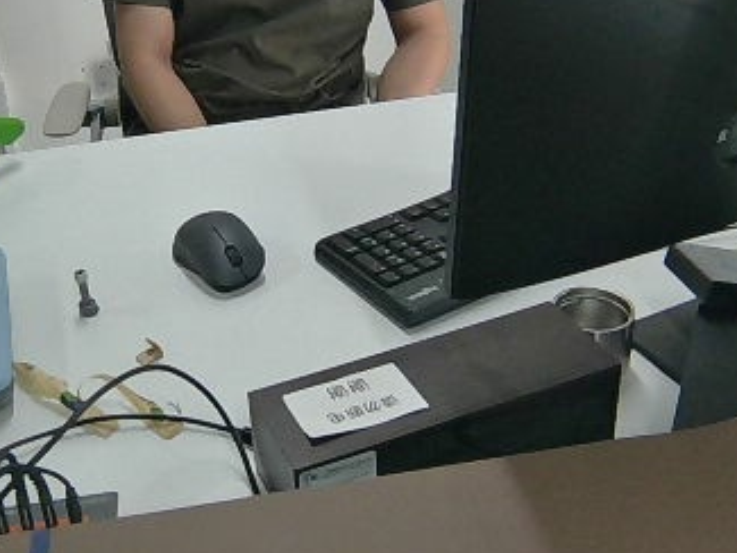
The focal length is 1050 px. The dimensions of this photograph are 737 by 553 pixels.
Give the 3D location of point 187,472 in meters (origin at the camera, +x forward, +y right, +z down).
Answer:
(0.716, -0.124, 0.134)

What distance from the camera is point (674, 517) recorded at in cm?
54.1

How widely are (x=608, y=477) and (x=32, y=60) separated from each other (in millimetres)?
2054

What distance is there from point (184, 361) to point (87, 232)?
9.23 inches

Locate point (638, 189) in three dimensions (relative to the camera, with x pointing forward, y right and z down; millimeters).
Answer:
(652, 159, -53)

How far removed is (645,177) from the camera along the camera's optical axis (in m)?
0.649

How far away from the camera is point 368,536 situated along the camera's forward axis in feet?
1.745

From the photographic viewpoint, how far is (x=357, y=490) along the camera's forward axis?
1.826ft

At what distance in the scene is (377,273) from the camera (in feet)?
2.909

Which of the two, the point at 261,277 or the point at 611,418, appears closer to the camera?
the point at 611,418

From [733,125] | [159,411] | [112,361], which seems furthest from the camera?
[112,361]

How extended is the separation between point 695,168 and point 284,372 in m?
0.328

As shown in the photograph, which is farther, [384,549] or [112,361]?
[112,361]

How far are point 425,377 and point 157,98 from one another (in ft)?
2.849

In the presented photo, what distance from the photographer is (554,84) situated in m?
0.577

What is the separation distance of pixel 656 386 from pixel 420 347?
0.183 metres

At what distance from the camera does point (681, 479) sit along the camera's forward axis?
0.562m

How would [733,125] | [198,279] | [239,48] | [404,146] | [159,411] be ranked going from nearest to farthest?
[733,125], [159,411], [198,279], [404,146], [239,48]

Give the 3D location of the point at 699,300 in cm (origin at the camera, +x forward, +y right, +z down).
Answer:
(78.5, 23.3, 1.6)

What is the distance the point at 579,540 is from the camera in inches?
20.86

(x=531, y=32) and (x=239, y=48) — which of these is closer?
(x=531, y=32)

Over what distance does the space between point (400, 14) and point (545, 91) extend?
1018mm

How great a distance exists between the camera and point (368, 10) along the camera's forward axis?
153.6 cm
